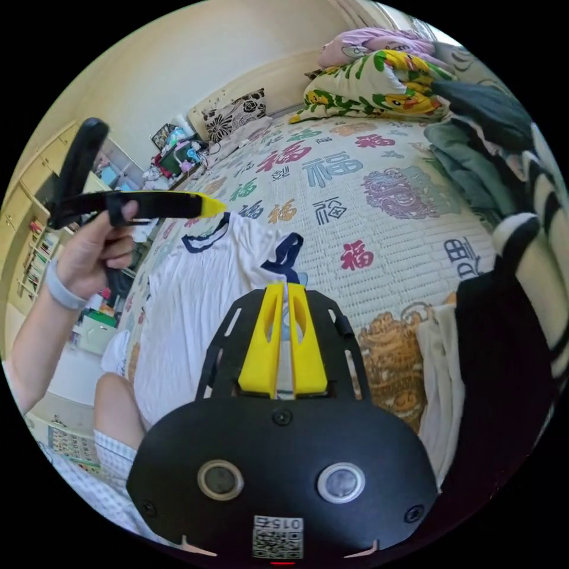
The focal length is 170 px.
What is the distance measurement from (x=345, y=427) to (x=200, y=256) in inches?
14.57

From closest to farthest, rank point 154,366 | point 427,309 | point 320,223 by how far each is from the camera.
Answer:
point 427,309 < point 320,223 < point 154,366

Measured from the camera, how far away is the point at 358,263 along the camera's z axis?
17.4 centimetres

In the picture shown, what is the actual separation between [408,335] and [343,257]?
0.109m

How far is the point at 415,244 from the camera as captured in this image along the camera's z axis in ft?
0.499

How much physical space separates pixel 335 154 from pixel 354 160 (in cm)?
6.5

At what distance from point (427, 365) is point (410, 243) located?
13.2cm

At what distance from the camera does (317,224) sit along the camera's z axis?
0.730ft

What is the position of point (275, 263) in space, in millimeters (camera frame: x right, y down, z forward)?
(-15, -35, 220)

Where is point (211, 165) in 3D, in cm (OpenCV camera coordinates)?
(-45.6, -75.7, 80.0)

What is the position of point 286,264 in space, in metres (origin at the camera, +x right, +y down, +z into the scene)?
(0.000, -0.033, 0.213)

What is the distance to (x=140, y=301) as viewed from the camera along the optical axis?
421 mm

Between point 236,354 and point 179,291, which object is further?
point 179,291

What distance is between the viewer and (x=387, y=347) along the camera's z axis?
0.422 ft

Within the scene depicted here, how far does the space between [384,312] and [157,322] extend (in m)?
0.433

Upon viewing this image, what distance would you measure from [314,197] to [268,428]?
0.960ft

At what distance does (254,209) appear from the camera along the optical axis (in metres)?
0.309

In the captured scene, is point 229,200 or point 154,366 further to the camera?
point 229,200

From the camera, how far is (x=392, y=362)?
4.79 inches

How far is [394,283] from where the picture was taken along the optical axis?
0.149m

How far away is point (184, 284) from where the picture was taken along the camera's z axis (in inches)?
12.40

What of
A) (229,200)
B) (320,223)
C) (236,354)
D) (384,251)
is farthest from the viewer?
(229,200)
